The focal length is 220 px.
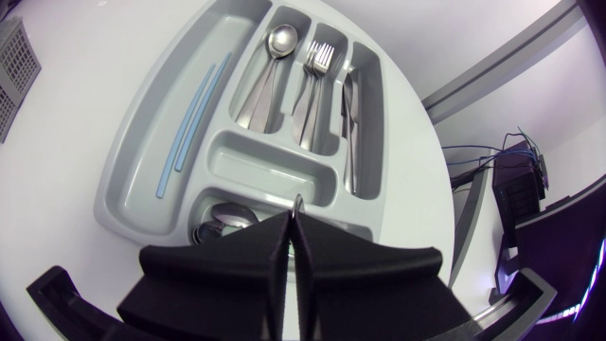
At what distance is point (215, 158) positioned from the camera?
0.663ft

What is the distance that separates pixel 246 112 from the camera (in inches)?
9.65

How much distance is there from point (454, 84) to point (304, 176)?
0.44m

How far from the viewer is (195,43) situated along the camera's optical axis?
0.755ft

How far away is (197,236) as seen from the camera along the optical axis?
0.16 m

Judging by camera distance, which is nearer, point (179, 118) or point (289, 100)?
point (179, 118)

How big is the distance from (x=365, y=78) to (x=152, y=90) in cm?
31.9

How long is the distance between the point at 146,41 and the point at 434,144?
0.57 m

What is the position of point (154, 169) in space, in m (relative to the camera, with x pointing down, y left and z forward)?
(0.010, 0.141, 0.185)

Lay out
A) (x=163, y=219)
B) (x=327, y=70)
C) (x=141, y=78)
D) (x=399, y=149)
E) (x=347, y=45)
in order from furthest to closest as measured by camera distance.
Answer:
(x=399, y=149) → (x=327, y=70) → (x=347, y=45) → (x=141, y=78) → (x=163, y=219)

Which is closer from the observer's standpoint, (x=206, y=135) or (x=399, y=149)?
(x=206, y=135)

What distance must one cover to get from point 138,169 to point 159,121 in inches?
2.25

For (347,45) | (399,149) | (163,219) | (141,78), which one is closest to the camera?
(163,219)

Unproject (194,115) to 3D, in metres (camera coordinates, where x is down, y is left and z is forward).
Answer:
(-0.050, 0.111, 0.219)

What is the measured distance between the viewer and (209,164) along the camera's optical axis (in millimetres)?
178

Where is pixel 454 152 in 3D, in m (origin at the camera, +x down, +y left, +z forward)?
(-0.036, -0.784, 0.838)

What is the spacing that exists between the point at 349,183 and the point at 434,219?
0.22 m

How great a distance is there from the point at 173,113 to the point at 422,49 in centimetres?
69.1

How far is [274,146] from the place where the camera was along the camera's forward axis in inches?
7.83

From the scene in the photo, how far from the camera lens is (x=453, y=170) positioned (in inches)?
34.81

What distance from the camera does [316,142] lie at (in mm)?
267

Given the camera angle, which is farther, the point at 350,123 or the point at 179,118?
the point at 350,123

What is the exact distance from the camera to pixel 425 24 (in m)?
0.44
